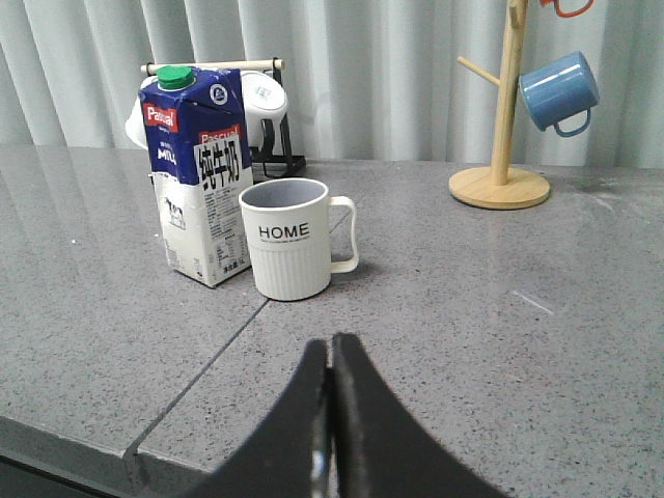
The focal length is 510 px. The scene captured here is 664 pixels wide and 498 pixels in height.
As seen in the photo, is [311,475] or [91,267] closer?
[311,475]

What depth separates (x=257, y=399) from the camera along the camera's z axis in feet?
1.207

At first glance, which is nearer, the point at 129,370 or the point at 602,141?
the point at 129,370

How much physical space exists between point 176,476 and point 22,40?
3.492 feet

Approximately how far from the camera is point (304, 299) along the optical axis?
1.584ft

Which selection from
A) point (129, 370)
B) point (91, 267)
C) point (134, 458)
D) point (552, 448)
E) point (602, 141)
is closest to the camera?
point (552, 448)

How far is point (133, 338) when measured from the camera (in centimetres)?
44.8

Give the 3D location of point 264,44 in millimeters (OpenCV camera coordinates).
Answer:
(-108, -322, 858)

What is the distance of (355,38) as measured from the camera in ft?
2.678

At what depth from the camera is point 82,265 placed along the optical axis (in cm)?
58.7

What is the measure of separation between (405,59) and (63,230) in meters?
0.550

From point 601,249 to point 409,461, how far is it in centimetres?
53.0

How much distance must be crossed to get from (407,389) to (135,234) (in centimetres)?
43.1

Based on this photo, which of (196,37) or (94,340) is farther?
(196,37)

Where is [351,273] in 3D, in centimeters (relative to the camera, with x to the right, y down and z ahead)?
(2.3, 3.7, 52.1)

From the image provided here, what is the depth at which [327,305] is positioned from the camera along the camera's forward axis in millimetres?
471

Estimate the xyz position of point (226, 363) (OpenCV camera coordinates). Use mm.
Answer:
(-81, 101, 407)

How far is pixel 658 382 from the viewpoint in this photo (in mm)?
353

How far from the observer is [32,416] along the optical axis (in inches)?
14.60

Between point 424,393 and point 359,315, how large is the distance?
108mm

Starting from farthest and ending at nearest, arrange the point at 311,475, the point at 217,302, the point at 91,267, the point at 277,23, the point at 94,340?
the point at 277,23, the point at 91,267, the point at 217,302, the point at 94,340, the point at 311,475

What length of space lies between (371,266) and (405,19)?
0.430 metres

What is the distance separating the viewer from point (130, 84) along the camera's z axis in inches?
39.43
